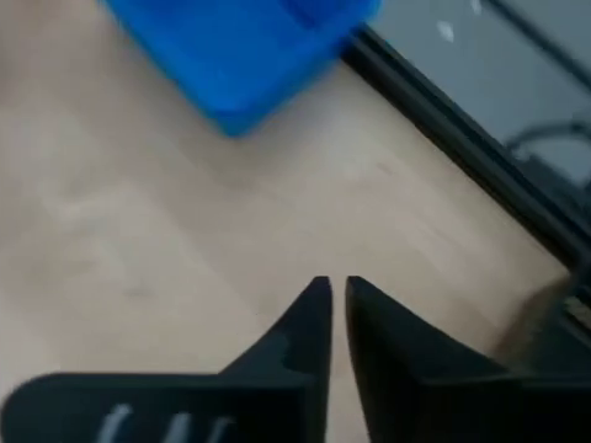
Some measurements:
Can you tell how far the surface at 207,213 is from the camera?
roughly 238 millimeters
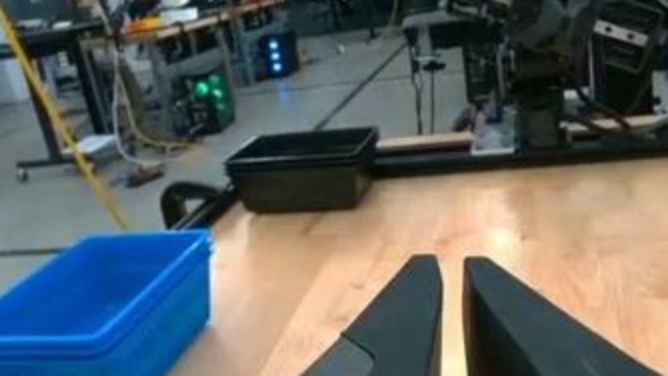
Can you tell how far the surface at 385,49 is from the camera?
roughly 5030 millimeters
